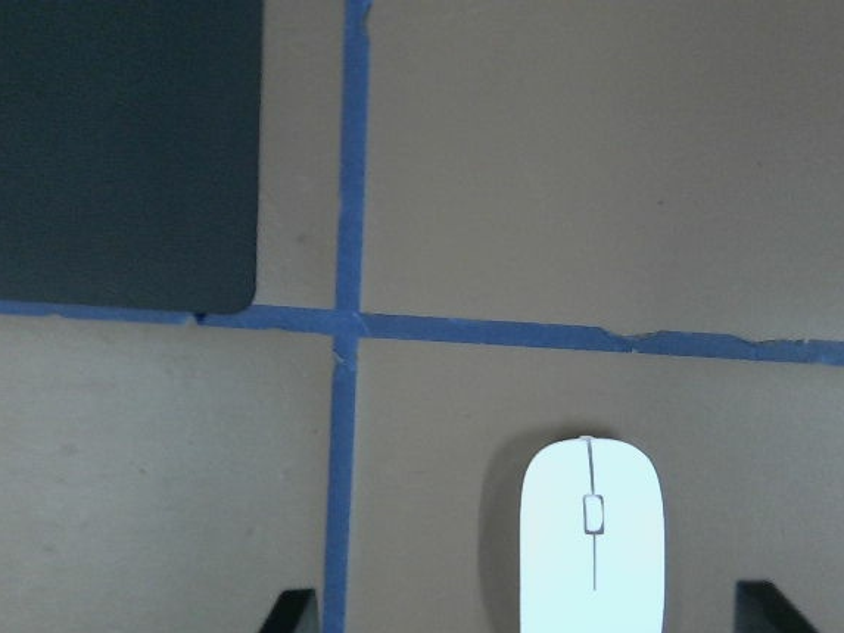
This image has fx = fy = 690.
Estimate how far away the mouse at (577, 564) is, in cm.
27.0
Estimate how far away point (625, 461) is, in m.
0.269
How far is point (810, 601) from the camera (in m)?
0.297
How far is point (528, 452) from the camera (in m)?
0.285
